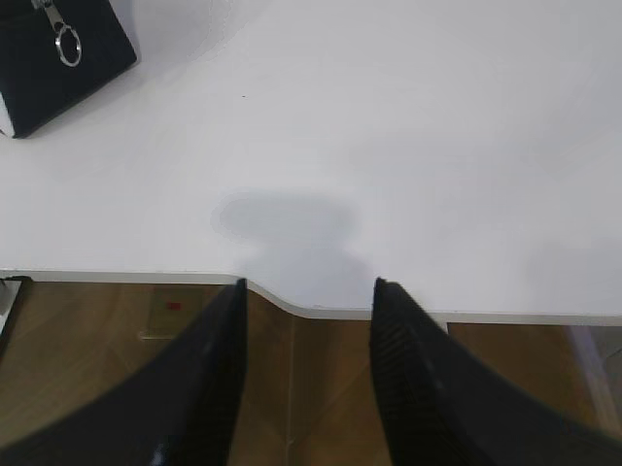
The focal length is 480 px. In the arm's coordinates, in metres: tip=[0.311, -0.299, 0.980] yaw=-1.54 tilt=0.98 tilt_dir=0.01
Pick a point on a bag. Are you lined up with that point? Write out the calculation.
Bag: pixel (65, 48)
Spot straight below the gripper: (297, 426)
Offset right in the image ≈ -0.178 m
Offset up in the image ≈ 0.268 m
Image right, in the arm's axes = (cos(yaw), sin(yaw)) = (cos(-1.54), sin(-1.54)) = (0.031, -1.000)
Image up, in the arm's axes = (-sin(yaw), cos(yaw)) = (1.000, 0.031)
Move = offset right × image right + offset up × image up = -0.178 × (0.031, -1.000) + 0.268 × (1.000, 0.031) = (0.262, 0.186) m
Goal = tip + move = (0.311, -0.299) + (0.262, 0.186) = (0.573, -0.113) m
Length of the move = √(0.262² + 0.186²) = 0.321 m
Lined up (within 0.02 m)? 0.321 ≥ 0.02, so no
